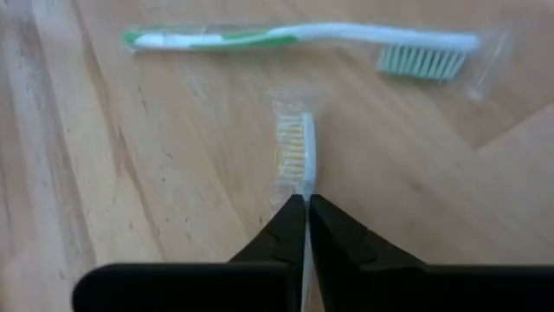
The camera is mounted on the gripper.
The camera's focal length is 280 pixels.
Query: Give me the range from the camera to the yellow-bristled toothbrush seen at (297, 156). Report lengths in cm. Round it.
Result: Around 12 cm.
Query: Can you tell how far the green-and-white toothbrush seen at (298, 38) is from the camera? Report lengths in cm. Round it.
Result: Around 12 cm.
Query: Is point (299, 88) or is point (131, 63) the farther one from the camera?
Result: Point (131, 63).
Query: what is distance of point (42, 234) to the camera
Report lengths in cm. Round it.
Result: Around 18 cm.
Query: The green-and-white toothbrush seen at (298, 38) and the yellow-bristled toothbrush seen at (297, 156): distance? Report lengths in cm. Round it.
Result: Around 5 cm.
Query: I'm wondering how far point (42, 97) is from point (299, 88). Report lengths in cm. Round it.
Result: Around 21 cm.
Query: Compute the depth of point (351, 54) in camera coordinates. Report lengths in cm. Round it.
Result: Around 12 cm.
